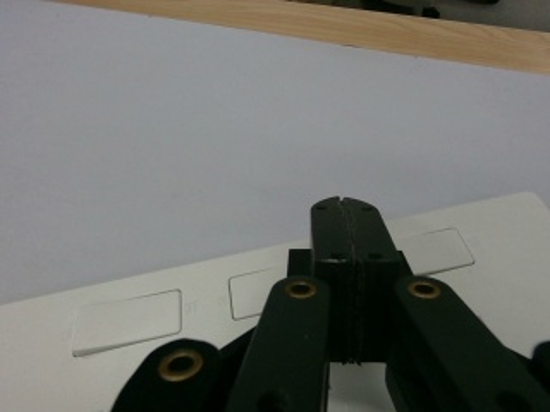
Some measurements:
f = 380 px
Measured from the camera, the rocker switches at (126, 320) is 10 cm away.
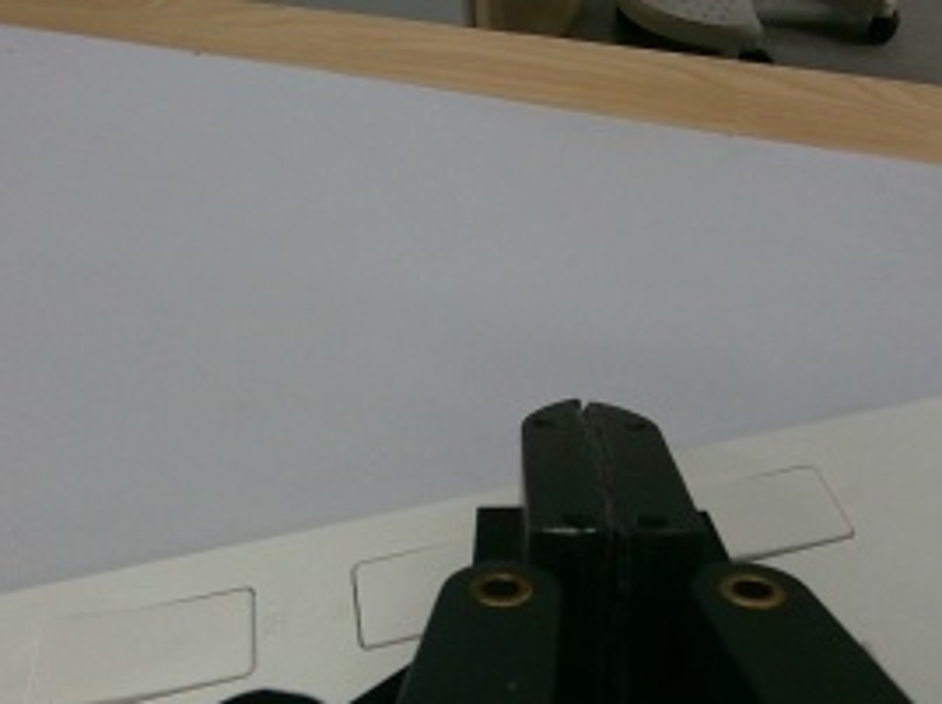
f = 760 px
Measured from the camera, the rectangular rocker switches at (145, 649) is 10 cm away.
